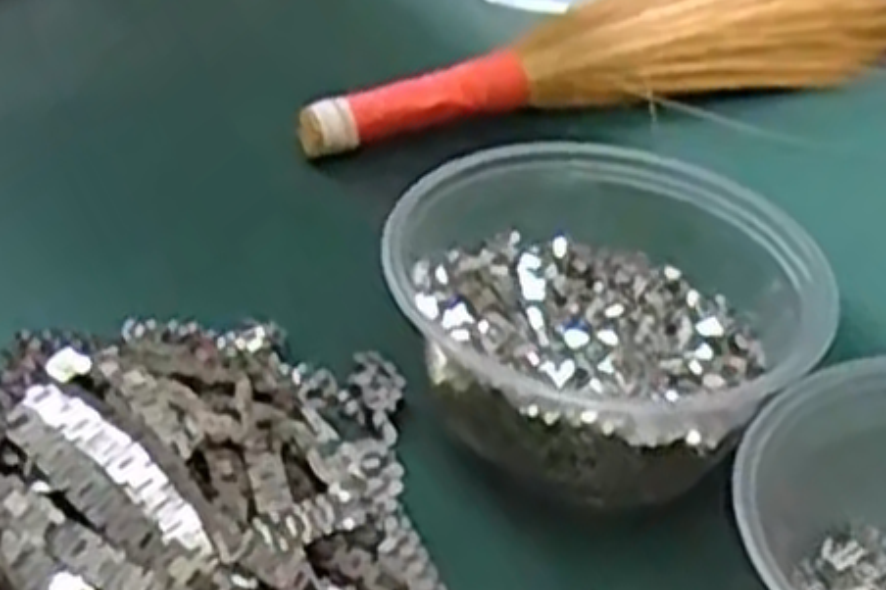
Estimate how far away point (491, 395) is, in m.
0.429
